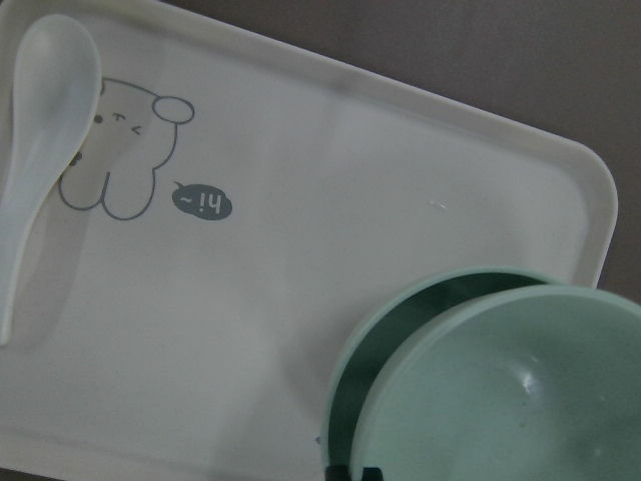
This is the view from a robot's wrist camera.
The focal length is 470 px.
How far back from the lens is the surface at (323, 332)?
235 mm
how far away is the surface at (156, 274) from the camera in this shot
223 mm
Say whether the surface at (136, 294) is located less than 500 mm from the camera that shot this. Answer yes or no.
yes
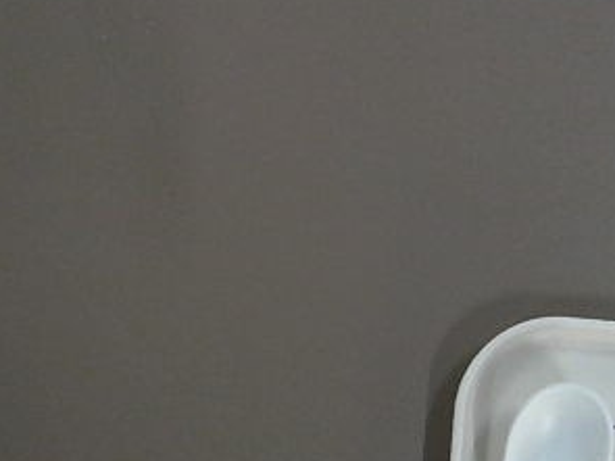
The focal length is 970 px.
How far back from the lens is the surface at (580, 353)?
330 mm
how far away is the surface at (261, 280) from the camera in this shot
329 mm
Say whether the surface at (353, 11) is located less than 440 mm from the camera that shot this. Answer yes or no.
yes
